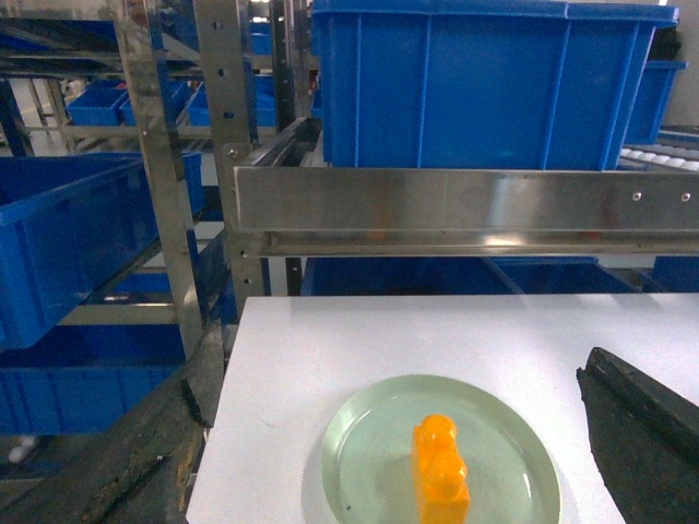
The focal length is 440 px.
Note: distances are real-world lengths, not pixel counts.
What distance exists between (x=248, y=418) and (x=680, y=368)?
17.98 inches

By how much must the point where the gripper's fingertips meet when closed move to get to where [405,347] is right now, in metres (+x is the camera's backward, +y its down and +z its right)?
(-0.390, 0.062, 0.043)

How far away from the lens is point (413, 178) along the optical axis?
46.3 centimetres

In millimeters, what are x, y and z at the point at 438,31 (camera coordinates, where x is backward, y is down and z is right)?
(-412, -227, 74)

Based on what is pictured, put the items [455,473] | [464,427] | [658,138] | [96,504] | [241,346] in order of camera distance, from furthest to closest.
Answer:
1. [658,138]
2. [241,346]
3. [464,427]
4. [455,473]
5. [96,504]

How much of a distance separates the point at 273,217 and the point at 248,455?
0.786 feet

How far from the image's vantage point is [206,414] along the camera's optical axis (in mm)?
96

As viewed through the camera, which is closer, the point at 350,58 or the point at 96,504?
the point at 96,504

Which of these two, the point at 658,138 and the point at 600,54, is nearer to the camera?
the point at 600,54

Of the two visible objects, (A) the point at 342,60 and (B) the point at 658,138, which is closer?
(A) the point at 342,60

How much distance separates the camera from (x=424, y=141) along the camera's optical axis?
0.46 meters

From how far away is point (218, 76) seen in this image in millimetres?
525

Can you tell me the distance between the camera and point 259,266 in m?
0.67

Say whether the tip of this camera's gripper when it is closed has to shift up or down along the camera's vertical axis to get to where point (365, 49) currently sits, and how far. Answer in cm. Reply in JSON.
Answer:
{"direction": "up", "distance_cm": 23.5}

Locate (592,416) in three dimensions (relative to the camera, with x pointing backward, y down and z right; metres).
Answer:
(-0.099, 0.033, 0.053)

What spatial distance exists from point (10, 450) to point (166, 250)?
756mm

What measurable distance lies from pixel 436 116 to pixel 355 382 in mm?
282

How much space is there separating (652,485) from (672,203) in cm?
52.0

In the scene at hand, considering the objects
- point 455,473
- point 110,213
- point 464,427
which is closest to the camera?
point 455,473

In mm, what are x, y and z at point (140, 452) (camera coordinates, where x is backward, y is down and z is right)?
(-71, 30, -36)

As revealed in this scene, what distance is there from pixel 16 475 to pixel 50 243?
60.9 cm

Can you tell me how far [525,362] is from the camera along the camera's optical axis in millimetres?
474

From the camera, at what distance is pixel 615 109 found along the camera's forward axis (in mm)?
449

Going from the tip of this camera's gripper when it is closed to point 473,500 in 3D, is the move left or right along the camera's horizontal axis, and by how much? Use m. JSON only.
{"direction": "right", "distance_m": 0.078}

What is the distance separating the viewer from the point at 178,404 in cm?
8.1

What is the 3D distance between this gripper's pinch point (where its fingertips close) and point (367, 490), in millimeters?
280

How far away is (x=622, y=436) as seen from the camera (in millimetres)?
89
